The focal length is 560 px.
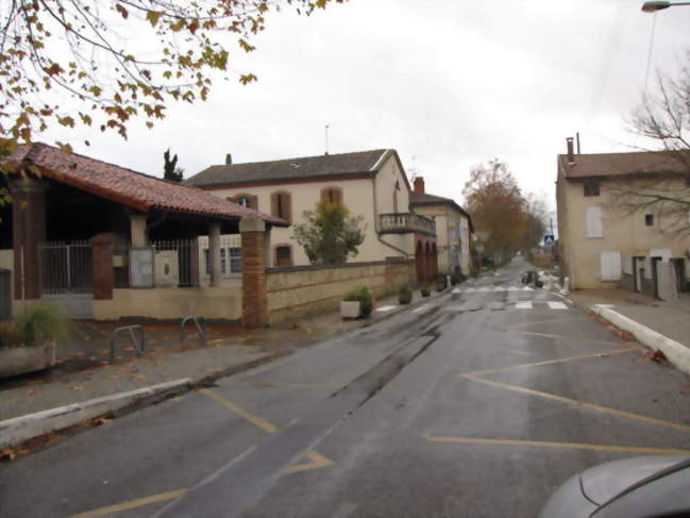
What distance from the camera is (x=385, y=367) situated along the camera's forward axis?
9124 millimetres

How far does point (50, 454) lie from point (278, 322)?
10051mm

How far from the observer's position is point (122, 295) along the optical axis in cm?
1528

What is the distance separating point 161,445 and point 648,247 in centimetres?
3145

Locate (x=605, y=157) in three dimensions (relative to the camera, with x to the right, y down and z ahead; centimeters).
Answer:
(1593, -617, 3405)

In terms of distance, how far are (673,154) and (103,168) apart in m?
20.0

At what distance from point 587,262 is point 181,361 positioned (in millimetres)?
26947

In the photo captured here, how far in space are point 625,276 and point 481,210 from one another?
32.3 meters

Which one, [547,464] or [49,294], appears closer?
[547,464]

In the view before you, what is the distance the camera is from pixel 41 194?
15.8 m

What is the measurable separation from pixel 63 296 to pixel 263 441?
1281 cm

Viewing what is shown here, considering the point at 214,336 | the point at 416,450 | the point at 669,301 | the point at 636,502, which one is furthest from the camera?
the point at 669,301

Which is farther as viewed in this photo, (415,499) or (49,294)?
(49,294)

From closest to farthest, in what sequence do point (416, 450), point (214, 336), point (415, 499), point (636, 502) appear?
point (636, 502) < point (415, 499) < point (416, 450) < point (214, 336)

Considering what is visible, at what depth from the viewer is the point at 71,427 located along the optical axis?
6.12 metres

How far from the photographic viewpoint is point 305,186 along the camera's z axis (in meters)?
35.2

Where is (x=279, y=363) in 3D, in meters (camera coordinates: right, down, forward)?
(-1.18, 1.87, 10.00)

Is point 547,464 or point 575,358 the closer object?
point 547,464

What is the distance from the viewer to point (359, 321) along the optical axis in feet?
54.4

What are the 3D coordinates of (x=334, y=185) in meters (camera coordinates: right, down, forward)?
(-0.66, -4.55, 34.53)

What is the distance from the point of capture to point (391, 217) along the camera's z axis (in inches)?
1329

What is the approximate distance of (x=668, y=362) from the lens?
8.96m

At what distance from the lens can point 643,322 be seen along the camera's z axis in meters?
12.8
